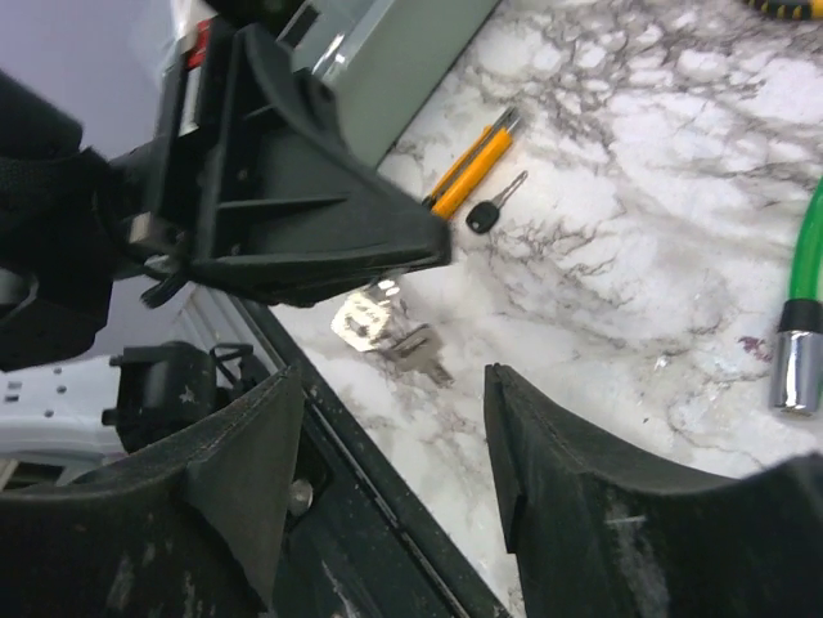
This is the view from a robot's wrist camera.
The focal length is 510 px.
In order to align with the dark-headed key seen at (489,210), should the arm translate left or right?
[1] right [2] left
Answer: [1]
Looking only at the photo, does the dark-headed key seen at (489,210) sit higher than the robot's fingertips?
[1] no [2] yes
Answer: [2]
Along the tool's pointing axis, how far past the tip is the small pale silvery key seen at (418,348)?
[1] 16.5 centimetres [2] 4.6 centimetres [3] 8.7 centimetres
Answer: [1]
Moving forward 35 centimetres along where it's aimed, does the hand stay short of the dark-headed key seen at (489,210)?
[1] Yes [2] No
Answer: [2]
